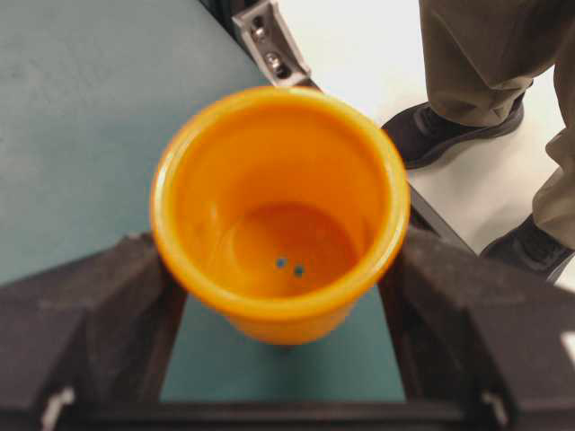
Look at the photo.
Question: Find the depth of the cup near [280, 212].
Answer: 16.6 centimetres

Question: More than 50 centimetres between the camera and the spot at [227, 350]? (Y/N)
Answer: N

Question: How much farther from the camera is the spot at [65, 73] than the spot at [269, 181]?
Answer: 8.5 centimetres

Question: What's the camera's distance to the spot at [238, 218]?
Answer: 16.4 centimetres

Question: Depth of the spot at [211, 151] from the viewer?
Answer: 14.1 centimetres

Question: Camera-to-spot at [200, 320] range?
Answer: 18.9 centimetres

Question: If I drew a straight line from the cup near [280, 212] to the spot at [238, 218], how long would it be?
Answer: 1.2 centimetres

Question: Work out how far the spot at [115, 78] is from the camera's viewpoint.
Answer: 24.2 centimetres

